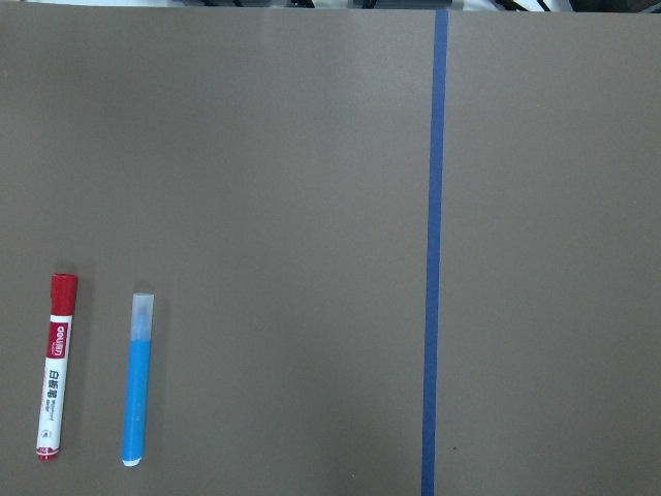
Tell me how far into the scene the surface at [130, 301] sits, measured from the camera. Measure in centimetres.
about 37 centimetres
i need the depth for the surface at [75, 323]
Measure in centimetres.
about 37 centimetres
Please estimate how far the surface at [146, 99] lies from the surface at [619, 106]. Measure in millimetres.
about 371 millimetres
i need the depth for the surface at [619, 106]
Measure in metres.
about 0.37 metres
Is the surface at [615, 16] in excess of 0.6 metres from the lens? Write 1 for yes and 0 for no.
0
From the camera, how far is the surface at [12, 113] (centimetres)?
about 37 centimetres
